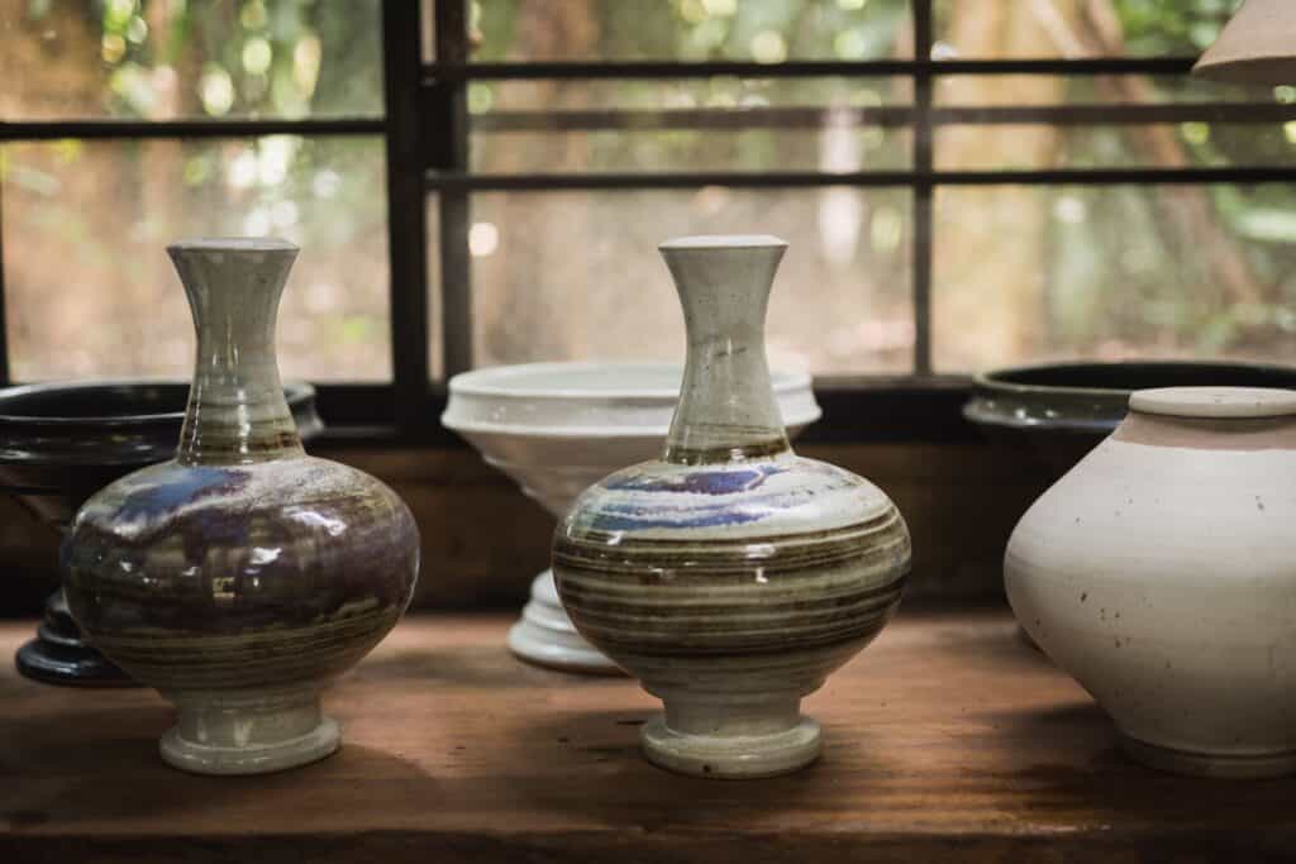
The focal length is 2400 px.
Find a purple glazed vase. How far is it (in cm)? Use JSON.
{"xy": [241, 547], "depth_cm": 132.2}
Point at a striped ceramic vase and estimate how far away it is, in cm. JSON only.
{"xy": [729, 547], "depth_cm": 130.7}
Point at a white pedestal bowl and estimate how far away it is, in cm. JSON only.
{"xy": [579, 453], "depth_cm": 154.0}
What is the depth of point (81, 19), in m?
1.758
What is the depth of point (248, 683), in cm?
134.9
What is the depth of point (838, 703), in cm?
151.1
